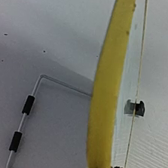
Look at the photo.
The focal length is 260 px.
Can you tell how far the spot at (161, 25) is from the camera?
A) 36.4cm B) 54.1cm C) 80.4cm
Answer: B)
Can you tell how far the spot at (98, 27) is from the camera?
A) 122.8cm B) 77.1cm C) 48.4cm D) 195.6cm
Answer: C)
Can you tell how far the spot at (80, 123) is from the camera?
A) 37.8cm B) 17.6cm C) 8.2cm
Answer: A)
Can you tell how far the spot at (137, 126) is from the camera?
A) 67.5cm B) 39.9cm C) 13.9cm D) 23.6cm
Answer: B)
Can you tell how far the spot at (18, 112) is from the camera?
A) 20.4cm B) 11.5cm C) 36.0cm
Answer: C)
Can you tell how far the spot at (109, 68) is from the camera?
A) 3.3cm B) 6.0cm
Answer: B)
